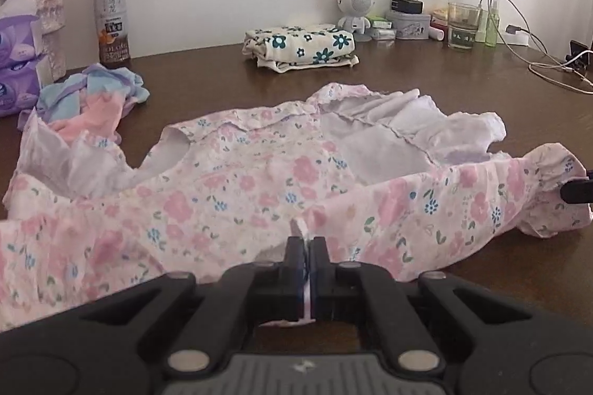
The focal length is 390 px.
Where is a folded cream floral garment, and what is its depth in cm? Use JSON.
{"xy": [300, 48], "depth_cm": 62.6}
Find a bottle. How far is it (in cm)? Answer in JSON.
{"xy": [112, 21], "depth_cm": 62.6}
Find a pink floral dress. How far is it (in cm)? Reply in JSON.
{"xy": [222, 195], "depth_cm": 31.6}
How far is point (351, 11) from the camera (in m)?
0.839
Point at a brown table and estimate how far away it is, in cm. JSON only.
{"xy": [490, 84], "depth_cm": 63.0}
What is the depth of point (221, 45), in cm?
80.8
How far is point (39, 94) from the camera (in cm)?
47.0
